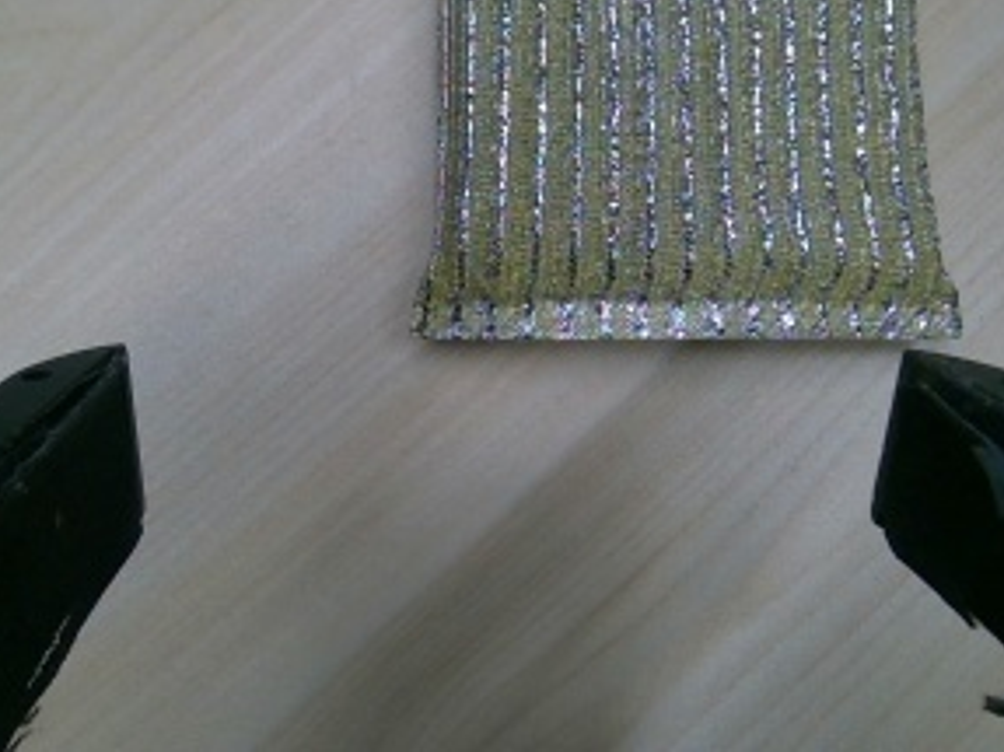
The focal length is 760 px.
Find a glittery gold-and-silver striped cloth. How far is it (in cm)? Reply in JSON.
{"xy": [687, 201], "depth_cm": 14.1}
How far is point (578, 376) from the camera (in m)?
0.142
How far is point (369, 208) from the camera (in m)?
0.148
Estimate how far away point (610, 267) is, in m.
0.138
